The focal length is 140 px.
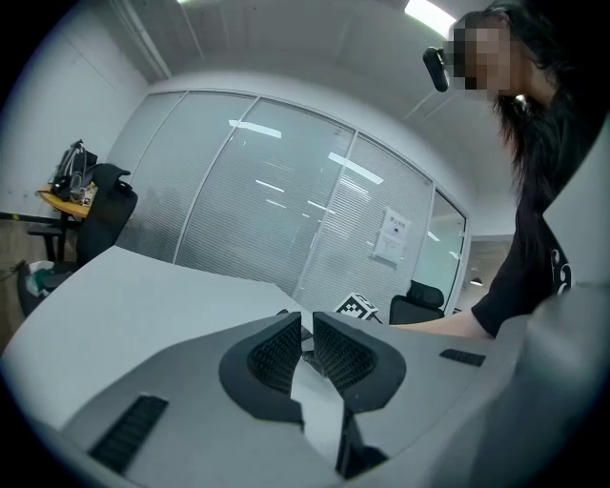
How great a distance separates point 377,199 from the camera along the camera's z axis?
47.38 inches

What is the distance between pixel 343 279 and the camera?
1161 millimetres

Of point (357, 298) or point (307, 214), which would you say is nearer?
point (357, 298)

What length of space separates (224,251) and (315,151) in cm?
113.1

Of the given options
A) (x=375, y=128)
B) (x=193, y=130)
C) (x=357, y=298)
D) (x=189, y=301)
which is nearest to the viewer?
(x=357, y=298)

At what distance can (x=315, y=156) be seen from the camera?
3.716 feet

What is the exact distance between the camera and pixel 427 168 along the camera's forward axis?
1297 millimetres

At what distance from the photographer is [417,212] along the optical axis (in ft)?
4.156

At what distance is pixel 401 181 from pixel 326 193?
0.846 m

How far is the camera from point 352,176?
1.174 m

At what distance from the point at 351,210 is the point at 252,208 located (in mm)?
810

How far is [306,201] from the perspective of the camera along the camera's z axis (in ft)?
3.691

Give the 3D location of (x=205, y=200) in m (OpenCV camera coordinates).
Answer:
(-0.812, -0.348, 1.010)

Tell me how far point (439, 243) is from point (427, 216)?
0.409m

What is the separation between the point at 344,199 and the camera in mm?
1163

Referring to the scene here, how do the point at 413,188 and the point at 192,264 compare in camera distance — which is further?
the point at 413,188

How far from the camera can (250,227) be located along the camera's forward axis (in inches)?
42.01

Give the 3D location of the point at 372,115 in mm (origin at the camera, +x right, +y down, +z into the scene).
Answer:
(753, -1439, 1216)

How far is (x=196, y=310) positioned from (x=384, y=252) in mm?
1359

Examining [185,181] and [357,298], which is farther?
[185,181]

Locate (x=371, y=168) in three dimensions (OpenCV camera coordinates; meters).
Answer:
(0.622, -0.710, 1.199)

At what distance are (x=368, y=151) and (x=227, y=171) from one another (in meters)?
1.306

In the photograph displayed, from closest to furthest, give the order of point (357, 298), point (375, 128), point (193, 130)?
point (357, 298) → point (193, 130) → point (375, 128)
